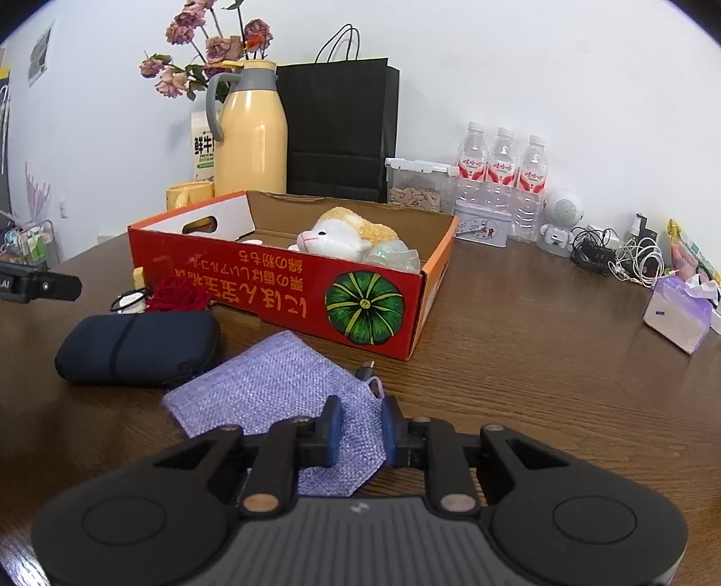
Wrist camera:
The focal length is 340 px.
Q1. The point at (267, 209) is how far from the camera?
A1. 48.2 cm

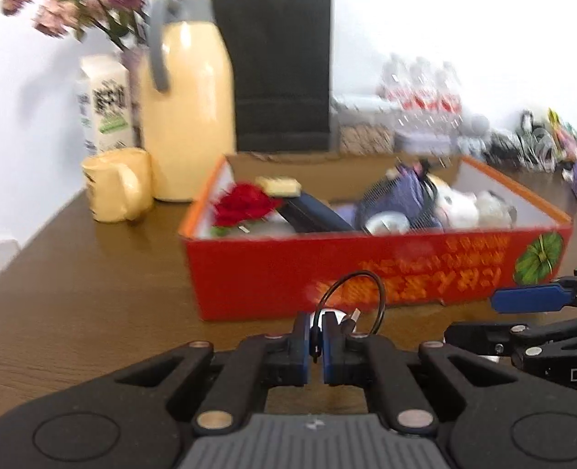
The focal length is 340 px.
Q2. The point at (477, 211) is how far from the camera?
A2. 30.0 cm

